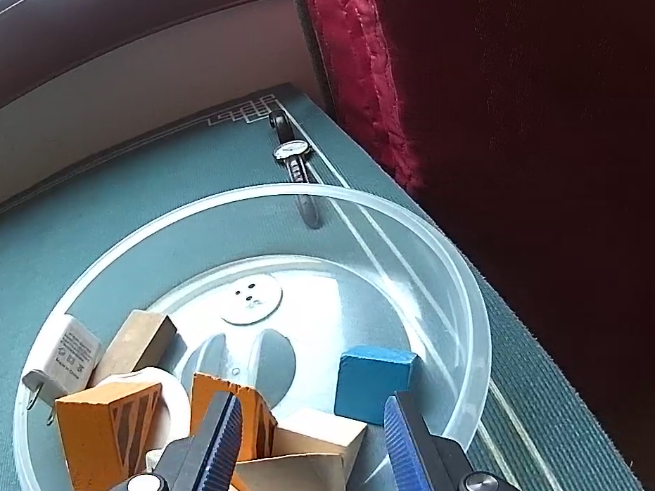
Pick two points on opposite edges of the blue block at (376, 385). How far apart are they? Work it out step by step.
True size ~ 2.9 cm
Opposite edges: (338, 380), (406, 389)
Size in the image = sqrt((406 - 338)**2 + (389 - 380)**2) = 69 px
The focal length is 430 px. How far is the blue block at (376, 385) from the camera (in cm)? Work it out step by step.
Distance from the camera = focal length * true size / size in the image = 430 * 2.9 / 69 = 18.1 cm
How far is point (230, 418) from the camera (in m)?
0.108
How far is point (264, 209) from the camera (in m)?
0.269
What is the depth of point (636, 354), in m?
0.591
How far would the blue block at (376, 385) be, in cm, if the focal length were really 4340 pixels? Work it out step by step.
Distance from the camera = focal length * true size / size in the image = 4340 * 2.9 / 69 = 182.4 cm
